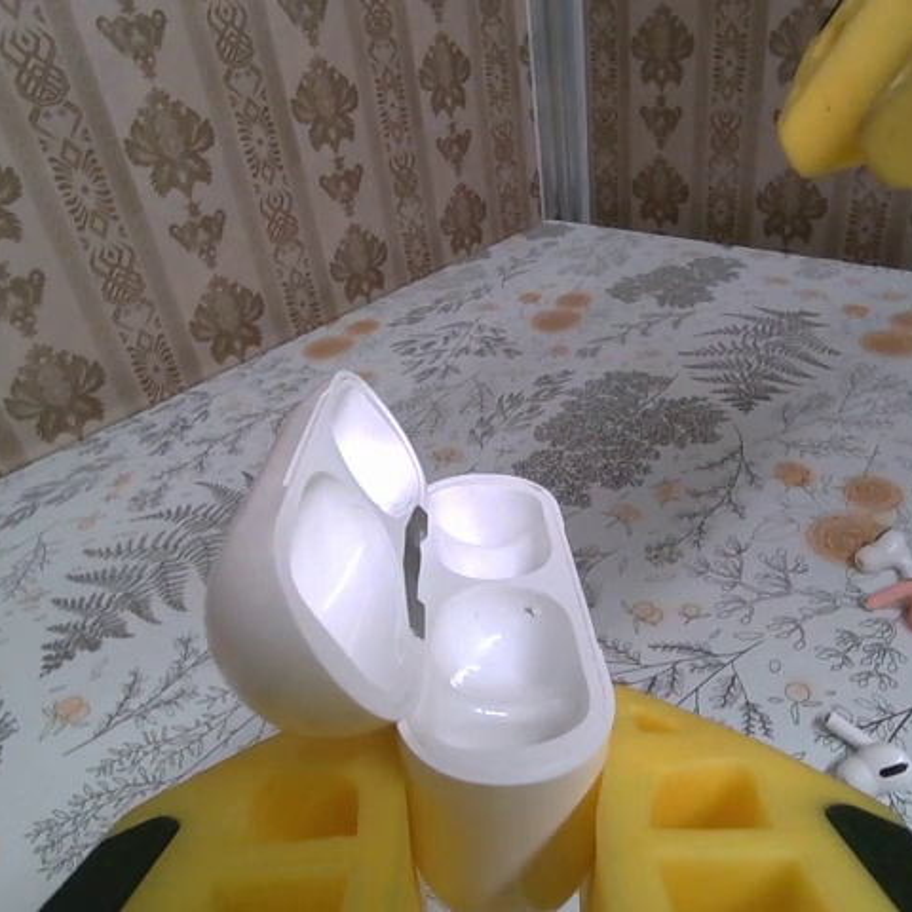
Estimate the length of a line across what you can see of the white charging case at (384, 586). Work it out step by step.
True span ≈ 4.5 cm
Endpoints: (263, 466), (591, 790)
Apparent span = √((591 − 263)² + (790 − 466)²) = 461 px
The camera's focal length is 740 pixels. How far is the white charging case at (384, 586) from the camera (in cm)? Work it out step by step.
Distance = focal length × true span ÷ apparent span = 740 × 4.5 ÷ 461 = 7.2 cm
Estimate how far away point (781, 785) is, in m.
0.07
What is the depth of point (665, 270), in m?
0.65
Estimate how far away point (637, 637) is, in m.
0.31
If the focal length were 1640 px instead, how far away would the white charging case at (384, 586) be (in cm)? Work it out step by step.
Distance = focal length × true span ÷ apparent span = 1640 × 4.5 ÷ 461 = 16.0 cm
